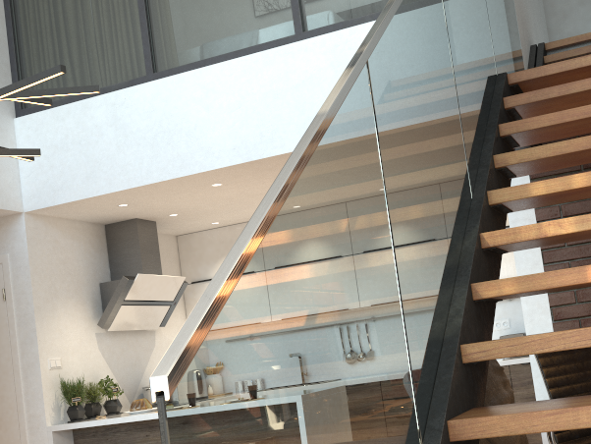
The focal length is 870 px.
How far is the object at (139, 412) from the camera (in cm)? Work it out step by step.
Endpoints: (122, 413), (156, 409)
True size ~ 25.0 cm
Size in pixels = sqrt((156 - 122)**2 + (413 - 409)**2) = 34 px
Distance = focal length * true size / size in pixels = 870 * 25.0 / 34 = 639.7 cm
